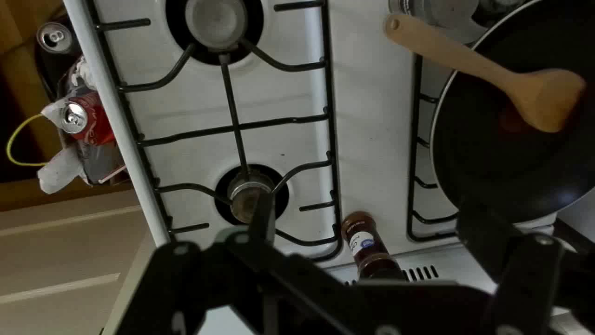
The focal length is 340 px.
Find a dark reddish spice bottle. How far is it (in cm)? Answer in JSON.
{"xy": [365, 242], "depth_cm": 43.1}
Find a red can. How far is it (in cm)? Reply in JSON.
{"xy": [95, 123], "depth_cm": 57.2}
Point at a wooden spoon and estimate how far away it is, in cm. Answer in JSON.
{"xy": [543, 100], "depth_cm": 37.3}
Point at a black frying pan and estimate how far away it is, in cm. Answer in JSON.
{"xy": [502, 172], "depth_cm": 44.5}
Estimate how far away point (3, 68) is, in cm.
98.0
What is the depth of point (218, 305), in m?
0.116
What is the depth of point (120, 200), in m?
1.218
